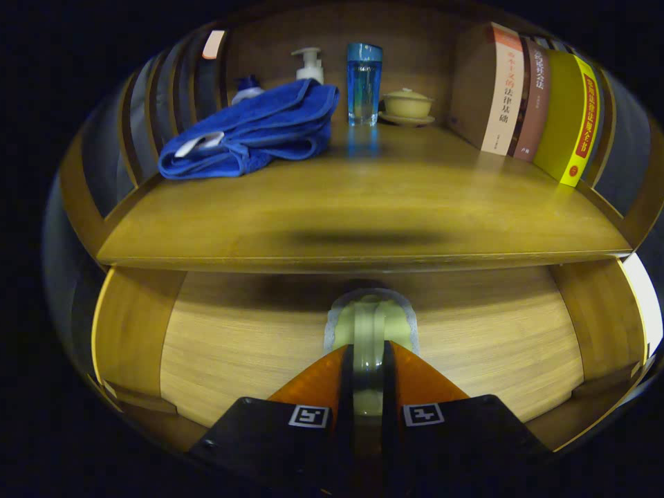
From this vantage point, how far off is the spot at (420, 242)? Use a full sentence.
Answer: The depth of the spot at (420, 242) is 10.4 cm.
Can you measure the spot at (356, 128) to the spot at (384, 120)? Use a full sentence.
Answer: The straight-line distance between the spot at (356, 128) and the spot at (384, 120) is 6.7 cm.
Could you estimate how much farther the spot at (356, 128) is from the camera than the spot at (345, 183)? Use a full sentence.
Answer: Measured from the camera, the spot at (356, 128) sits behind the spot at (345, 183) by 14.3 cm.
